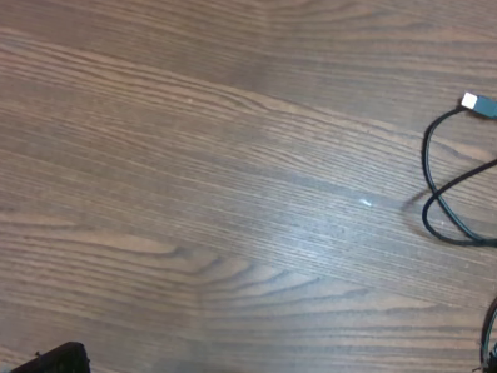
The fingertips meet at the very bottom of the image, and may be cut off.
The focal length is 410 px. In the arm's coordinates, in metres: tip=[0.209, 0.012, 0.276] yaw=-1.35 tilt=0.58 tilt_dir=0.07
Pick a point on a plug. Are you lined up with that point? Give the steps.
Plug: pixel (480, 104)
Going straight down, the gripper lands at: (259, 296)
Offset right in the picture ≈ 0.213 m
Offset up in the picture ≈ 0.190 m
Picture right, in the arm's axes = (cos(yaw), sin(yaw)) = (cos(-1.35), sin(-1.35)) = (0.219, -0.976)
Picture up, in the arm's axes = (-sin(yaw), cos(yaw)) = (0.976, 0.219)
Move = offset right · picture right + offset up · picture up = 0.213 · (0.219, -0.976) + 0.190 · (0.976, 0.219) = (0.232, -0.166) m
New position = tip + move = (0.209, 0.012) + (0.232, -0.166) = (0.441, -0.154) m
Length of the move = √(0.232² + (-0.166)²) = 0.285 m
Lined up (within 0.02 m)? 0.285 ≥ 0.02, so no
